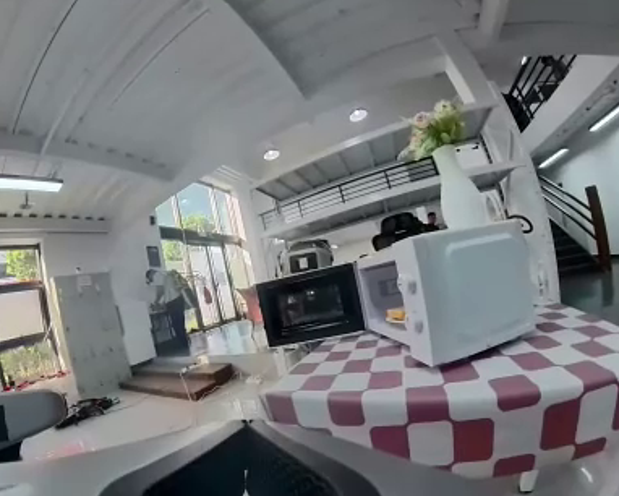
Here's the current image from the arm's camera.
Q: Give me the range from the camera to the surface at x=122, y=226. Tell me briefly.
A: 3.44 m, roughly.
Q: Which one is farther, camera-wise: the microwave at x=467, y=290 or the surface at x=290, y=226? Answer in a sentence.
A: That's the surface at x=290, y=226.
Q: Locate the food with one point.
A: x=397, y=316
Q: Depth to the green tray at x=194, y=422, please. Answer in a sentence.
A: I can't answer that: there isn't a green tray in the photo.
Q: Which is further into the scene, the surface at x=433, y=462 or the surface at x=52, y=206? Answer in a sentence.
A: The surface at x=52, y=206 is deeper.
